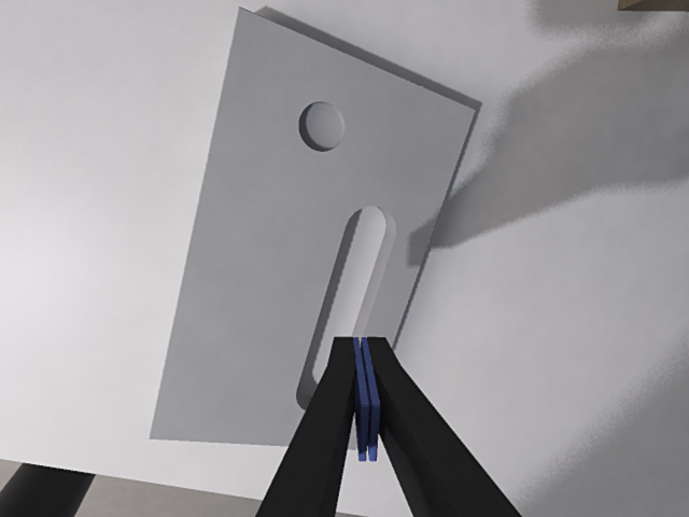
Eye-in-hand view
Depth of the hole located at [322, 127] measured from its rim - 0.6 centimetres
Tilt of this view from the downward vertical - 21 deg
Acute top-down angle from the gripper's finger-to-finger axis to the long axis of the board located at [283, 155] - 74 deg
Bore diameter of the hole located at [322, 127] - 2.2 centimetres
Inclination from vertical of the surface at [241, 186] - 90 deg
